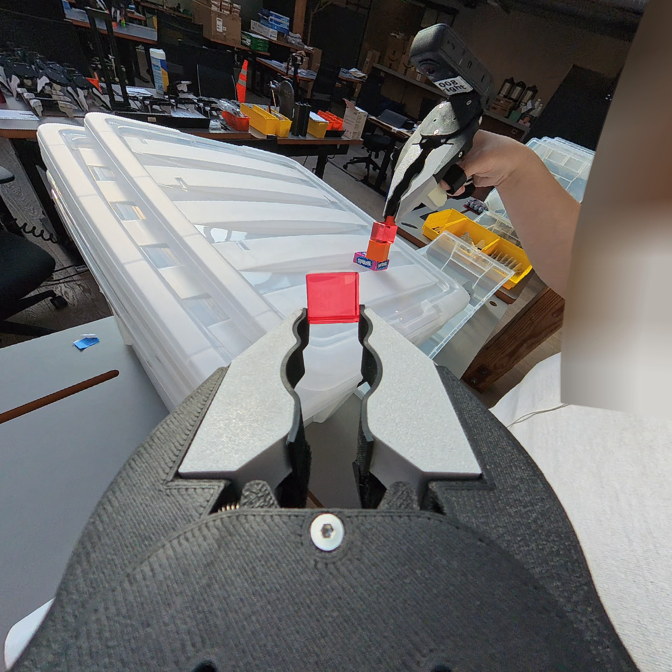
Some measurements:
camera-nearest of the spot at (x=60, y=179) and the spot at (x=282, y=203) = spot at (x=60, y=179)
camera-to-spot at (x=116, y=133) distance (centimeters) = 40.0
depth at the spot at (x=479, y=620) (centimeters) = 4.1
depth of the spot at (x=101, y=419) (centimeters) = 54.2
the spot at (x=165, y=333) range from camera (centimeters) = 23.9
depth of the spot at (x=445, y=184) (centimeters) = 36.3
